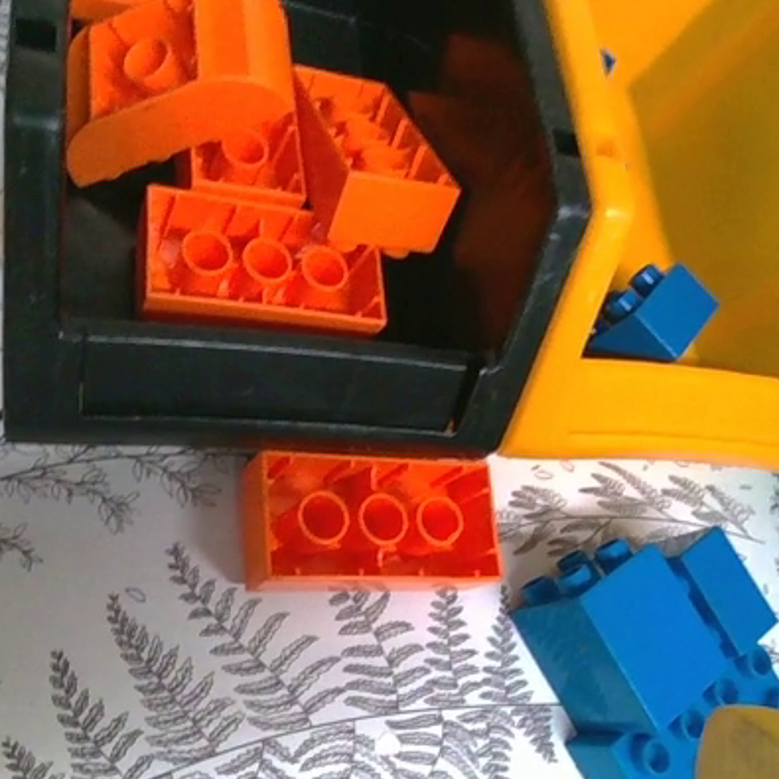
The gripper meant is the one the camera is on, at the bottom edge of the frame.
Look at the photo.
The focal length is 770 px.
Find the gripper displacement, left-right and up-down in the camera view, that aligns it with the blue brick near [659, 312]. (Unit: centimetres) right by 10.5 and up by 1.4
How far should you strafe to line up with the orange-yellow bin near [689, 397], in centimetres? right by 10.5
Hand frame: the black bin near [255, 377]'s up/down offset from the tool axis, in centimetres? up by 1.5
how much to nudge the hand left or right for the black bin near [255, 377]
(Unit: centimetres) left by 1.2
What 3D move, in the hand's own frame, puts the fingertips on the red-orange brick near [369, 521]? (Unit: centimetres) right by 1.5, down by 2.6 and forward by 10.1
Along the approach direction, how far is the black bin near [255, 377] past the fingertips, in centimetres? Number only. 9.3
